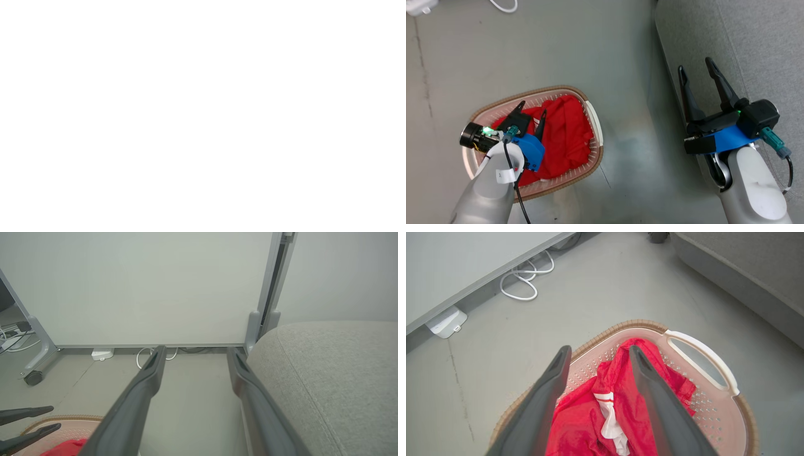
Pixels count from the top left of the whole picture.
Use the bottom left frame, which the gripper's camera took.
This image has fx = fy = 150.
> Let me know the depth of the pale partition panel at x=140, y=287. Answer in a sentence.
Its depth is about 55.2 cm.
> Which is further off, point x=256, y=270 or point x=276, y=323? Answer in a sentence.
Point x=276, y=323 is further away.
> Who's closer to the camera, point x=218, y=342 or point x=252, y=275? Answer in a sentence.
Point x=252, y=275 is in front.
> From point x=256, y=270, how far is point x=299, y=316? Answer in a sentence.
They're about 27.1 cm apart.
> From point x=276, y=323, how far is the pale partition panel at x=140, y=287? Answer in a sentence.
They're about 55.1 cm apart.
> Report the depth value at point x=299, y=316. Answer in a sentence.
Point x=299, y=316 sits about 60.7 cm away.
> how far away is point x=342, y=277 from the camera in this shot
Tell me briefly.
Close to 50.7 cm.
